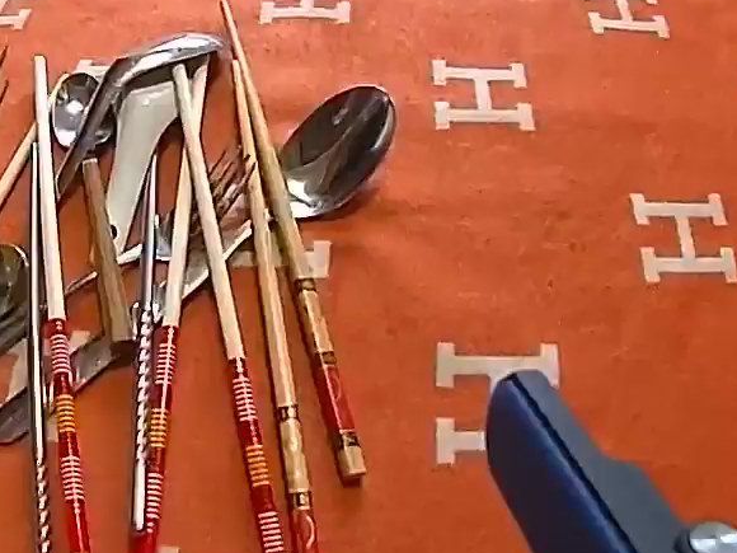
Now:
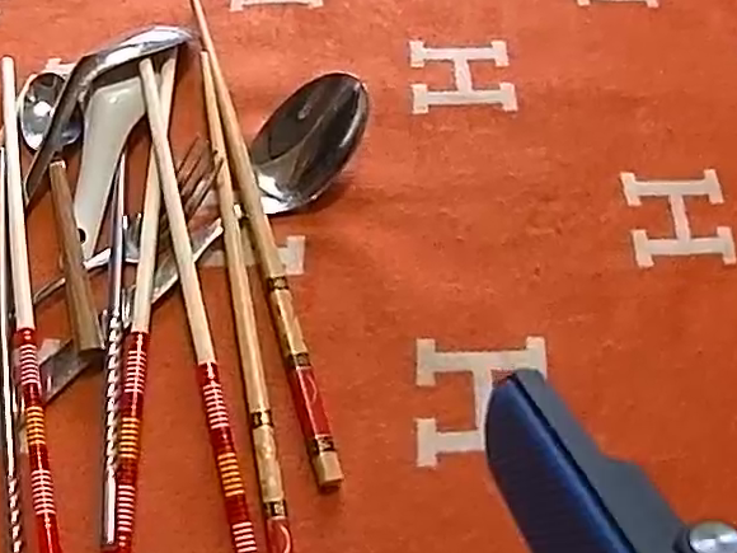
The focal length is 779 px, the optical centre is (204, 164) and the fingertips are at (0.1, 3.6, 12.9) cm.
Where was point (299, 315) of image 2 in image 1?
[325, 315]
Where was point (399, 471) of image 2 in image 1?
[419, 467]
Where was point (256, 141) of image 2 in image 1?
[285, 148]
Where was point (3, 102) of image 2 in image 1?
[34, 99]
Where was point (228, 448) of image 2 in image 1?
[255, 440]
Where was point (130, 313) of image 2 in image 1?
[161, 308]
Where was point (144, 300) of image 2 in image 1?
[175, 296]
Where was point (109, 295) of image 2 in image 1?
[141, 290]
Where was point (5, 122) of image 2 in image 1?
[37, 119]
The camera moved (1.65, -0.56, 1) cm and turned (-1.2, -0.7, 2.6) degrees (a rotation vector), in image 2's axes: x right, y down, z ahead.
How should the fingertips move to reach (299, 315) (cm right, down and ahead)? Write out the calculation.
Same point in image 1: (325, 315)
Lens distortion: small
Without the rotation = (325, 315) rotated by (1.2, 0.7, -2.6) degrees = (341, 293)
Disparity in x = 341 - 299 = 42 px
Pixels from centre = 341 - 204 = 137 px
Depth = (focal length × move right - pixels from centre × move ahead) / disparity = (779 × 1.65 - 137 × 1) / 42 = (1285.35 - 137) / 42 = 1148.35 / 42 = 27.3 cm
Right of the camera = (x - centre x) × depth / focal length = (299 - 204) × 27.3 / 779 = 3.3 cm
Down from the camera = (y - centre y) × depth / focal length = (315 - 164) × 27.3 / 779 = 5.3 cm
From the fingertips = (right, down, depth) - fingertips = (3.3, 5.3, 27.3) - (0.1, 3.6, 12.9) = (3.2, 1.7, 14.4) cm
Between the fingers? no
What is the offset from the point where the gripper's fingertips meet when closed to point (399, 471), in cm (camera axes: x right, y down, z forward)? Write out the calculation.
Same point in image 1: (419, 467)
Lens distortion: too large to triangulate
Depth ≈ 23.0 cm
Right of the camera ≈ 6.2 cm
Down from the camera ≈ 9.8 cm
From the fingertips = (right, down, depth) - fingertips = (6.2, 9.8, 23.0) - (0.1, 3.6, 12.9) = (6.1, 6.2, 10.1) cm
Between the fingers? no
